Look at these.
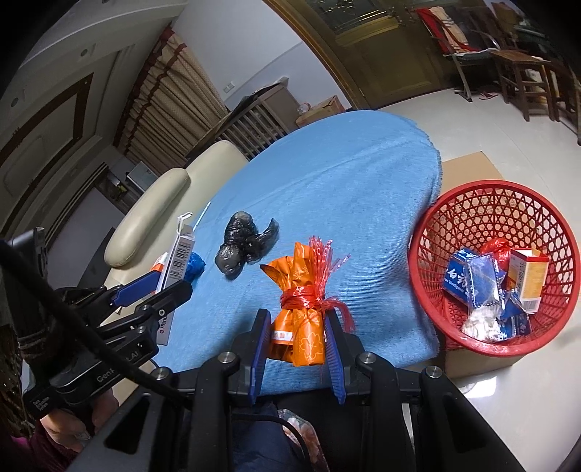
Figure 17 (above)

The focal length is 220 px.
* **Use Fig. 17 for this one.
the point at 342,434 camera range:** 15.8 cm
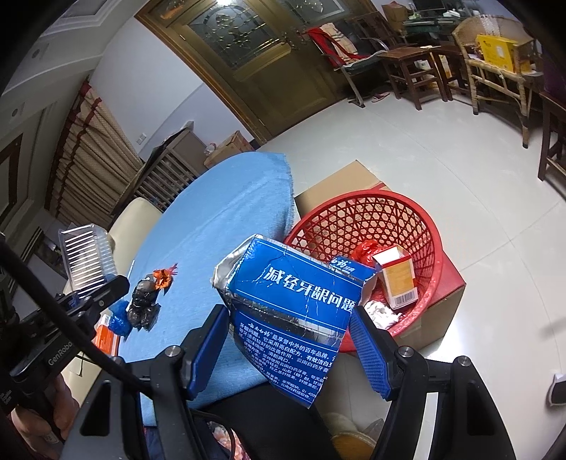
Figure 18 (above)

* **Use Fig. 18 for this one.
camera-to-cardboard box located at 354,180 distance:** 54.0 cm
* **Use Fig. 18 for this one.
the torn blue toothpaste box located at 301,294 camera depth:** 11.0 cm
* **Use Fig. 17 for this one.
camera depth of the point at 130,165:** 353.5 cm
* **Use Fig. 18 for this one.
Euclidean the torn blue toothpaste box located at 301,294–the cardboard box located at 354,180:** 50.7 cm
